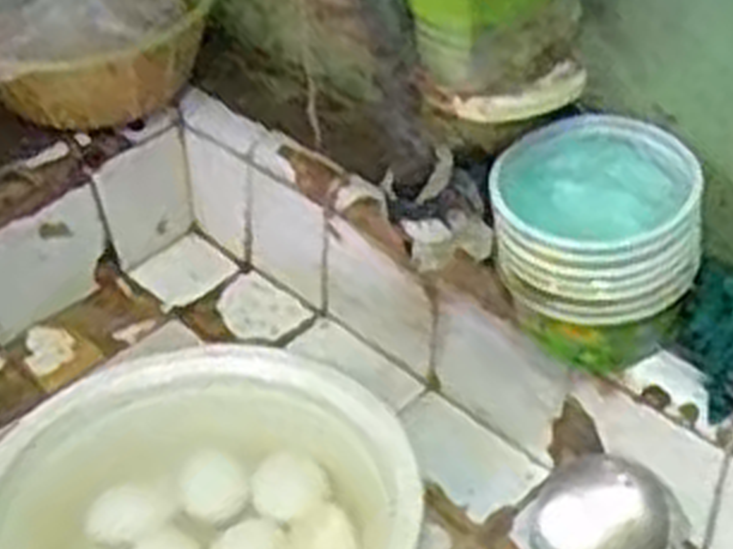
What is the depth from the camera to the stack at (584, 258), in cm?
79.9
